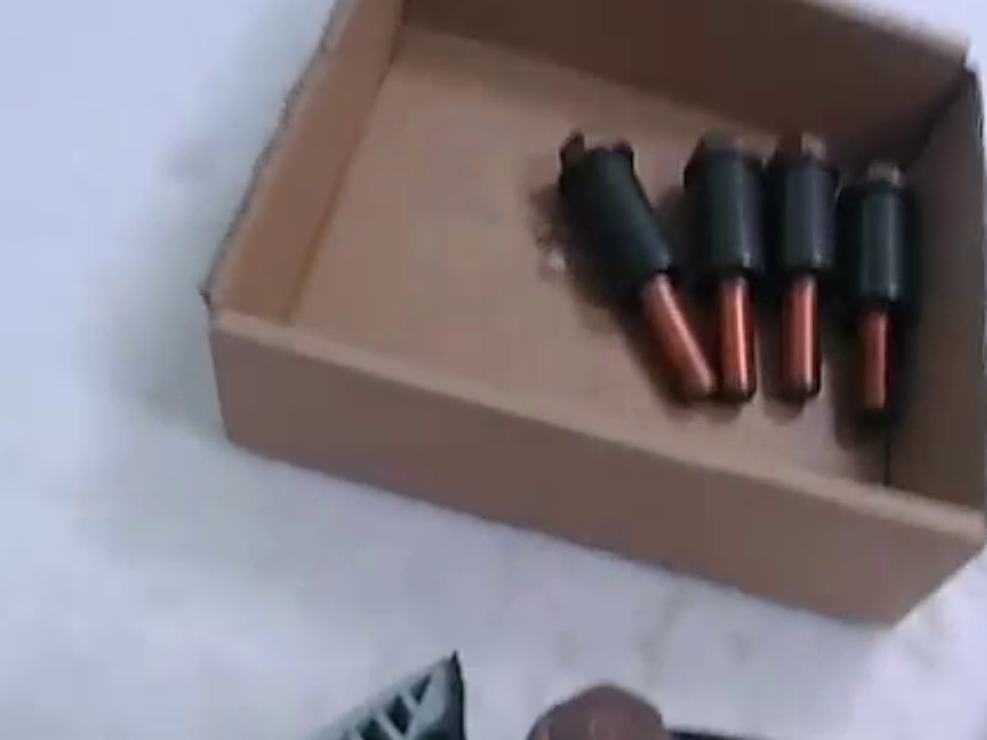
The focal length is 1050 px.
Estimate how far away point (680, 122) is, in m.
0.30
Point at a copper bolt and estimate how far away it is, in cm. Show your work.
Location: (692, 375)
Endpoints: (650, 282), (703, 399)
Size in pixels = √((703 − 650)² + (399 − 282)²) = 128 px
Real size ≈ 3.1 cm
Distance = focal length × real size ÷ size in pixels = 1050 × 3.1 ÷ 128 = 25.4 cm
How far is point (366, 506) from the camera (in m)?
0.23
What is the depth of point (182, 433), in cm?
22.9
